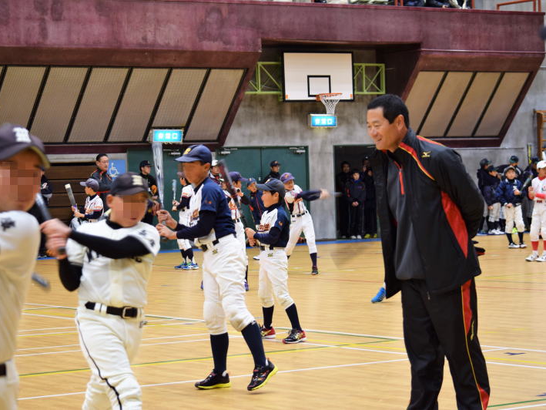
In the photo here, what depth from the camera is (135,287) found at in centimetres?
558

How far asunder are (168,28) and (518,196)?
1126cm

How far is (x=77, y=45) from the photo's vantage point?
83.6 feet

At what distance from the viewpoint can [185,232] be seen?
8.59 m

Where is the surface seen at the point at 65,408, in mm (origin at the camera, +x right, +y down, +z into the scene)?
(-1795, 1759, 7813)

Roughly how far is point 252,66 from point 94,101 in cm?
504

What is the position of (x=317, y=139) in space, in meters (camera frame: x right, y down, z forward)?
(1.58, -2.33, 32.01)

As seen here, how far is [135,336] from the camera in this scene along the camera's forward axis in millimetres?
5618

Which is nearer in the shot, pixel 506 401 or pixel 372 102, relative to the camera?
pixel 372 102

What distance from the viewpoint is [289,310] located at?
445 inches

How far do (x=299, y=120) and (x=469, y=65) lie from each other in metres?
6.28

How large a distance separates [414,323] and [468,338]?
0.38 meters

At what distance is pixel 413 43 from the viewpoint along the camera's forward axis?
101 ft

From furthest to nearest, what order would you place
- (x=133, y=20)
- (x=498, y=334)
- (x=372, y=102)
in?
(x=133, y=20), (x=498, y=334), (x=372, y=102)

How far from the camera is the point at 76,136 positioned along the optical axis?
28.1 metres

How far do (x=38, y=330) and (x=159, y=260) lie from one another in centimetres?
1342

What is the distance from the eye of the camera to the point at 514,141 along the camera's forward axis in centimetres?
3536

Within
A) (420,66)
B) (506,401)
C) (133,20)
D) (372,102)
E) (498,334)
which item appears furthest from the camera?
(420,66)

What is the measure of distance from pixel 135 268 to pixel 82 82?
22.0m

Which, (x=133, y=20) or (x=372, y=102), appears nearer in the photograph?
(x=372, y=102)

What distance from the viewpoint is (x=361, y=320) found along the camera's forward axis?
13.0 meters

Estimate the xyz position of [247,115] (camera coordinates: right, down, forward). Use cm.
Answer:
(-87, -305, 3095)

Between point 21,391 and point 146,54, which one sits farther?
point 146,54
